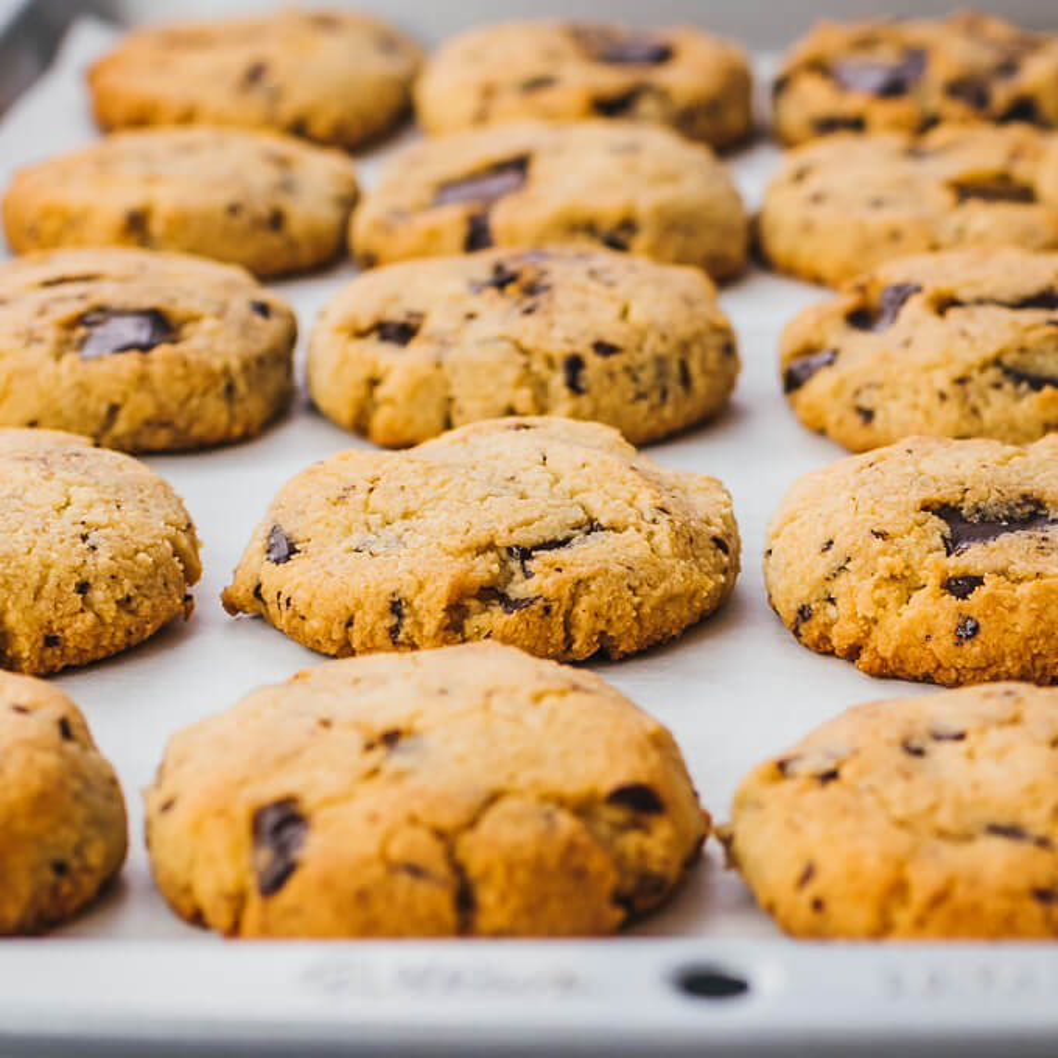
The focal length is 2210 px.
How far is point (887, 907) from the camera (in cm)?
26.2
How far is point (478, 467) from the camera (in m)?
0.360
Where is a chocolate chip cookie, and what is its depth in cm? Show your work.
Pixel: (422, 803)
Edge pixels: (147, 812), (693, 794)
Size in the image = sqrt((693 - 147)**2 + (812 - 794)**2) = 546 px
Physical size ~ 6.8 cm
Depth = focal length * physical size / size in the image = 2210 * 6.8 / 546 = 27.5 cm
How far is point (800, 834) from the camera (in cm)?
27.3
